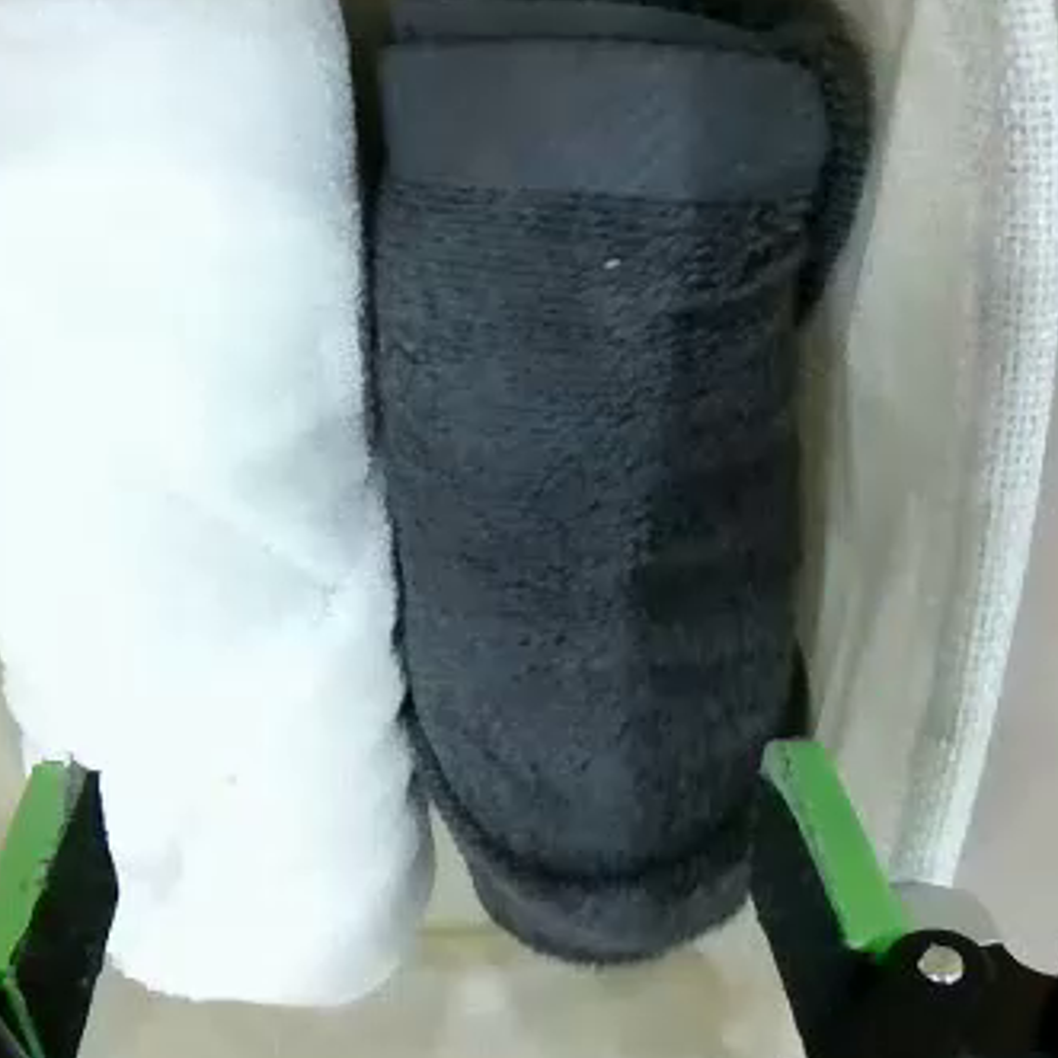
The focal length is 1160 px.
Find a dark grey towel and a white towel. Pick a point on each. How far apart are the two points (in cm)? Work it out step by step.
Dark grey towel: at (612, 155), depth ≈ 15.0 cm
White towel: at (107, 135), depth ≈ 15.3 cm
Offset in the image plane ≈ 6.9 cm
Depth offset = 15.3 - 15.0 = 0.3 cm
Straight-line distance = sqrt(offset in the image plane^2 + depth offset^2) = sqrt(6.9^2 + 0.3^2) = 6.9 cm
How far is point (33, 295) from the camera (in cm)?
16.4
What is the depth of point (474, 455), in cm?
17.5
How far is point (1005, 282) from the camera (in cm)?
10.9
